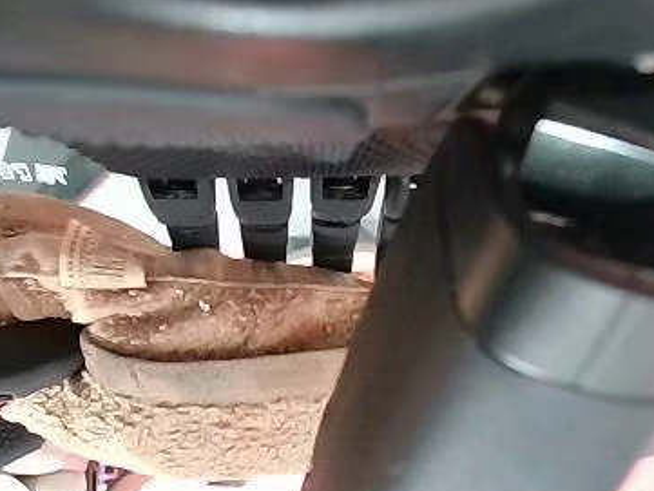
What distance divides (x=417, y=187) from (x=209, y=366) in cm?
11.4

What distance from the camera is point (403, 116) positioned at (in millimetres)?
72

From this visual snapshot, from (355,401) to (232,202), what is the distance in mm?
74

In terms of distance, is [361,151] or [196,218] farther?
[196,218]

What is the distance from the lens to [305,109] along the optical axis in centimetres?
7.1

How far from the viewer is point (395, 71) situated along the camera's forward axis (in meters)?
0.07

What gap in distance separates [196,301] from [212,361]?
0.02 m

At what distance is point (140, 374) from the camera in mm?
165

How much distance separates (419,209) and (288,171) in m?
0.03

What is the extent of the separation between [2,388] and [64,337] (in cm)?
2.4

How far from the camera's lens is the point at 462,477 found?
0.07 m

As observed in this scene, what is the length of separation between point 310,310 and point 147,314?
0.164 ft

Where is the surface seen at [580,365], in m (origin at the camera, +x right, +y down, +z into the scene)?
(0.024, 0.011, 0.052)

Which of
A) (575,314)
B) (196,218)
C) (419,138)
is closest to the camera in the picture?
(575,314)

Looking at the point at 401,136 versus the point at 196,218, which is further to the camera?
the point at 196,218

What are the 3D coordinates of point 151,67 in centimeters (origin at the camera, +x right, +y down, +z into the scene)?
(-1.9, -1.9, 6.2)

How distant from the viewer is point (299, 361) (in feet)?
0.54

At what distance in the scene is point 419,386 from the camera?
0.06m

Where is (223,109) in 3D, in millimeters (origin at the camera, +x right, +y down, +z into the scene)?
(-13, -17, 70)

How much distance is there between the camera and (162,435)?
0.17 m

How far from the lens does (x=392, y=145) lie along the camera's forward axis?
0.08 m

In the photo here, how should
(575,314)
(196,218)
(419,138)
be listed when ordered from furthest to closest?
(196,218)
(419,138)
(575,314)

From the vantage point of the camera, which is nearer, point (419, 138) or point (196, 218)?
point (419, 138)
